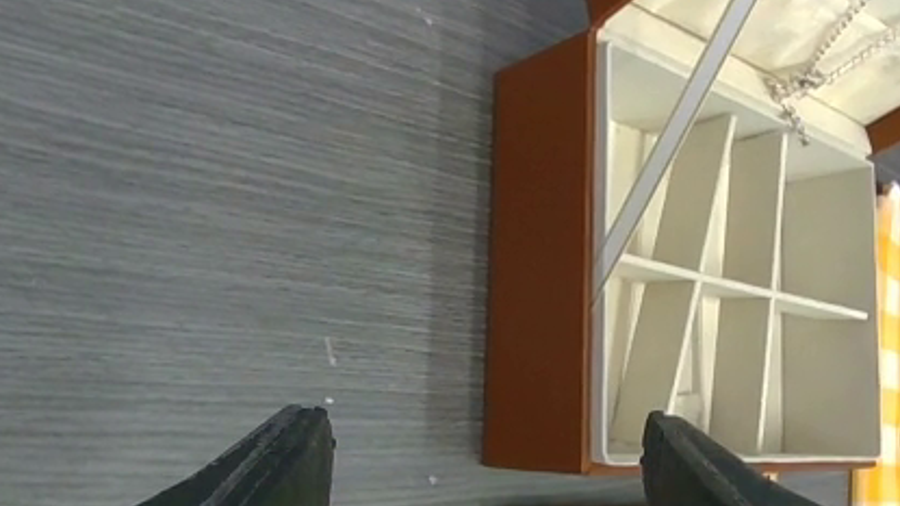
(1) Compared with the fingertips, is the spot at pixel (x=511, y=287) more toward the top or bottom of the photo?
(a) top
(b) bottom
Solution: (a)
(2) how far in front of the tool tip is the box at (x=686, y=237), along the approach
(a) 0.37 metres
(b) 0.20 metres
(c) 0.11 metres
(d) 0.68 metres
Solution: (b)
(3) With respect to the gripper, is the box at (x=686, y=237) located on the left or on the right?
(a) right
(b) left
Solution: (a)
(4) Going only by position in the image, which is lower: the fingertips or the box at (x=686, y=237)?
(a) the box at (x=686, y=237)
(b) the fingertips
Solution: (b)
